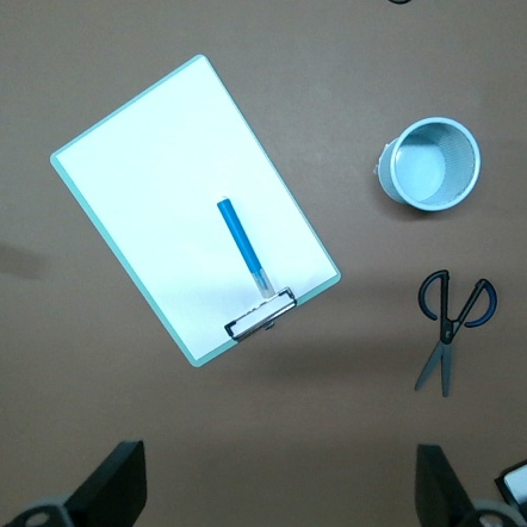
Q1. State the lateral offset of the blue marker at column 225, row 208 with respect to the gripper tips. Report lengths in mm.
A1. Left by 90 millimetres

Q2. Please estimate how far the blue marker lies ahead of the gripper tips along its pointing axis. Report lengths in mm.
A2. Approximately 392 millimetres

Q3. wrist camera vertical offset from the gripper's centerline to the blue marker
Report lengths in mm.
A3. Up by 109 millimetres

